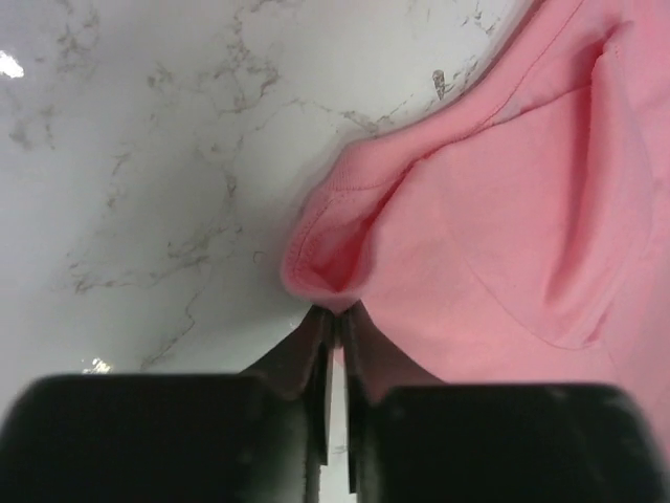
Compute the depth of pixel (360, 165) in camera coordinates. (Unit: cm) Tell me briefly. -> The estimated depth of pixel (360, 165) from the camera is 14.4 centimetres.
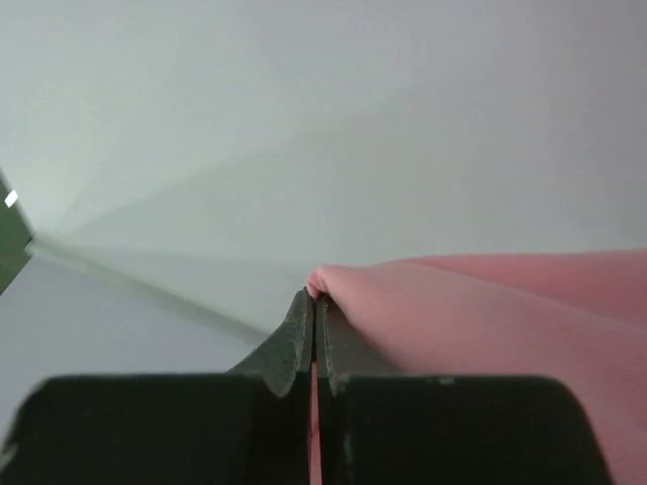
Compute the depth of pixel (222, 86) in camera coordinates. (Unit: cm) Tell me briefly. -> The estimated depth of pixel (222, 86) from the camera is 37.9 centimetres.
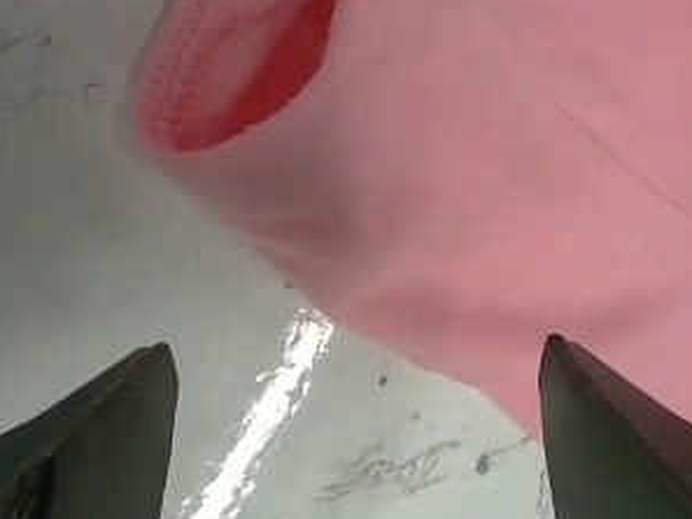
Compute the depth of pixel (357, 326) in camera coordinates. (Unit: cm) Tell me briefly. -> The estimated depth of pixel (357, 326) from the camera is 18.6 centimetres.
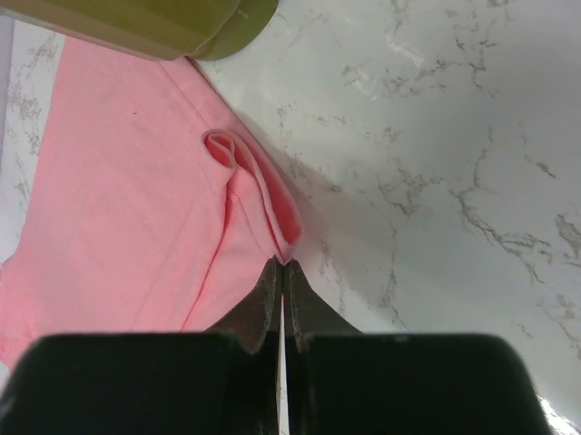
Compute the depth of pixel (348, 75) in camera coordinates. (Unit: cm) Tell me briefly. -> The estimated depth of pixel (348, 75) from the camera is 15.2 centimetres.
